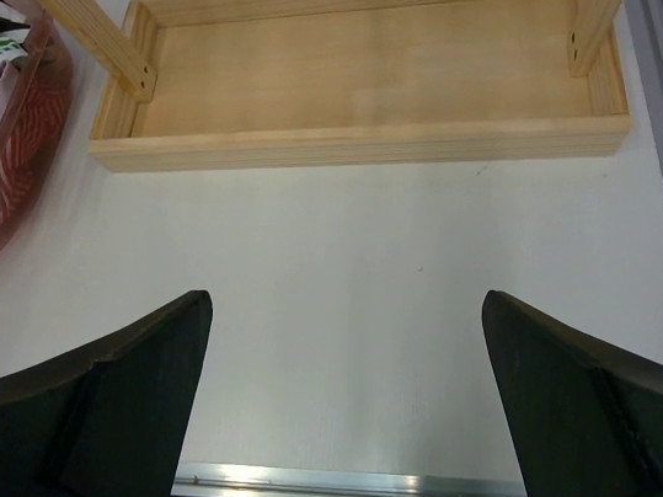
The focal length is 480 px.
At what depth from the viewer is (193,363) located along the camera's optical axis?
0.137 metres

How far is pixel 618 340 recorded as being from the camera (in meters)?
0.419

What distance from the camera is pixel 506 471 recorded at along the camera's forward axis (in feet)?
1.319

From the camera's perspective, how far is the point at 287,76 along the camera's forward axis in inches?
23.13

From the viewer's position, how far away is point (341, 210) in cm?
51.6

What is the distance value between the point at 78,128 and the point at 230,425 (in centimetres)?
43.3

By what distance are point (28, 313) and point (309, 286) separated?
0.322 metres

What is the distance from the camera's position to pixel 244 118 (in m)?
0.578

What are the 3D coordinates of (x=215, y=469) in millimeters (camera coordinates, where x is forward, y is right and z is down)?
(450, -107, 204)

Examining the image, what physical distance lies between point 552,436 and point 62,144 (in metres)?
0.679

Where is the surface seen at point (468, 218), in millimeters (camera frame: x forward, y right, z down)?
(485, 139, -31)

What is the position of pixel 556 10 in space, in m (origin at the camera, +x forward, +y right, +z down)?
(0.545, 0.264, -0.279)

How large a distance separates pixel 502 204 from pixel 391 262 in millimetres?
128

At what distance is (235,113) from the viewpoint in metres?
0.584

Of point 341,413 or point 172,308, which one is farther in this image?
point 341,413

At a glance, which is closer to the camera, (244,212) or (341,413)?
(341,413)

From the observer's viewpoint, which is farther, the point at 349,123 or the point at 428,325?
the point at 349,123

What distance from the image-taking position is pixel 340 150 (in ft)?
1.661

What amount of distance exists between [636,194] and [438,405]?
0.931 ft

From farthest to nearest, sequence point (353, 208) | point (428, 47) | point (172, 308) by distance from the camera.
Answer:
1. point (428, 47)
2. point (353, 208)
3. point (172, 308)

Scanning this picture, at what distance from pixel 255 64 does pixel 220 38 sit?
7.1cm

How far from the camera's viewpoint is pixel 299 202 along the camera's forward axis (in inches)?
20.84

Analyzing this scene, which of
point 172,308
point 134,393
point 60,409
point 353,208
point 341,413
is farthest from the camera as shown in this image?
point 353,208
